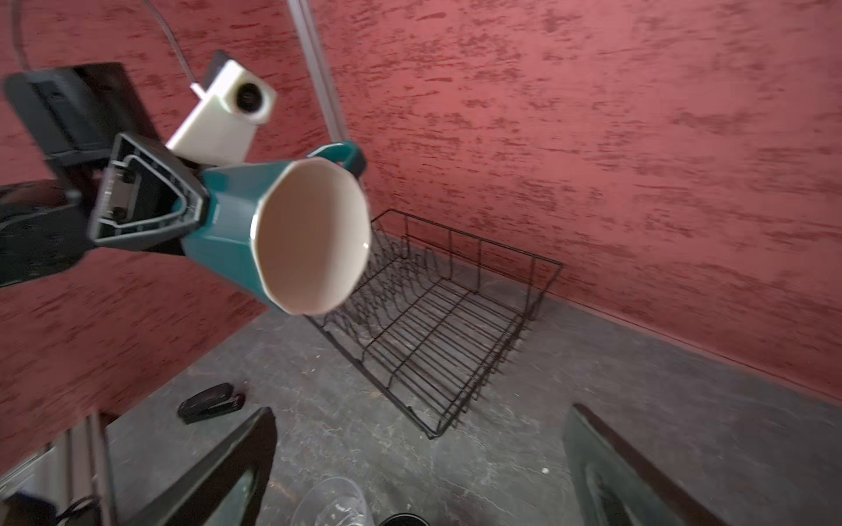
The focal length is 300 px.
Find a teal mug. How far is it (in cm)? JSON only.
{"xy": [276, 211], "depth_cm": 14.2}
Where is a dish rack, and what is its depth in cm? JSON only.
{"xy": [440, 307], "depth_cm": 63.3}
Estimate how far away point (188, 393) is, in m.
0.589
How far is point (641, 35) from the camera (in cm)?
33.8
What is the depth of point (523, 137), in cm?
49.1
